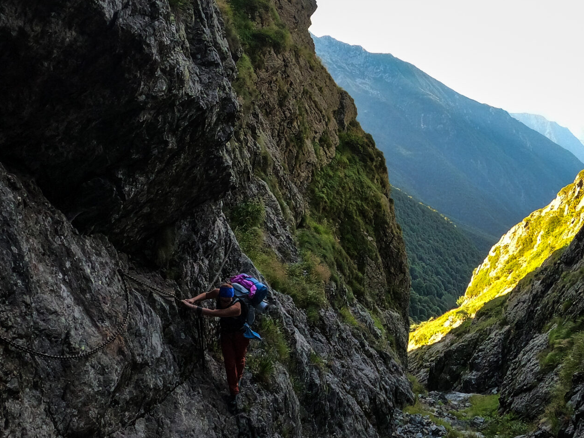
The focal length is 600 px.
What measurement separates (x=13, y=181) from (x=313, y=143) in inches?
1189

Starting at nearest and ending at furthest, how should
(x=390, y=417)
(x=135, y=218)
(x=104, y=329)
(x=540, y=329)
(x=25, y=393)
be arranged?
(x=25, y=393), (x=104, y=329), (x=135, y=218), (x=390, y=417), (x=540, y=329)

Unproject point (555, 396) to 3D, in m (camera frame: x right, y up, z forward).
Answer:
(5.03, -3.38, 11.14)

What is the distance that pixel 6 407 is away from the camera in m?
6.64

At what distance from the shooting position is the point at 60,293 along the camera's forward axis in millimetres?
8049

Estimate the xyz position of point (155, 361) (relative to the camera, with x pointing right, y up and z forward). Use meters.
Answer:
(-2.17, -2.29, 9.80)

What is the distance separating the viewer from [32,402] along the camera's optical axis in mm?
7032

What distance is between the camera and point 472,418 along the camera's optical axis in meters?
23.6

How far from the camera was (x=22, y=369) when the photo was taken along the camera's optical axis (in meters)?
7.05

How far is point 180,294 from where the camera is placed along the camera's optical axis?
1168 cm

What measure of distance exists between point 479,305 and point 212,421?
63563mm

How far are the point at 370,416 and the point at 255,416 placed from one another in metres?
8.93

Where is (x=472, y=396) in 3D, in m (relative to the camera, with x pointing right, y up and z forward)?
(9.38, -9.20, 30.62)

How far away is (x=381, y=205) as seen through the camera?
4112cm

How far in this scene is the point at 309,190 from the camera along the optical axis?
35273 mm

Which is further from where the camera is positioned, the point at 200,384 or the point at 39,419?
the point at 200,384

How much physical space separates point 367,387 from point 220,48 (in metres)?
13.1

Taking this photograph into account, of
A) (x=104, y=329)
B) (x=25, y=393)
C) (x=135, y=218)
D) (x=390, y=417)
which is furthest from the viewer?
(x=390, y=417)

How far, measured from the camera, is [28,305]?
7.40m

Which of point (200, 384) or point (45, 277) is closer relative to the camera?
point (45, 277)

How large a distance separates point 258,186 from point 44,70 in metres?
16.6

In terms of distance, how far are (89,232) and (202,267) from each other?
3.73 meters
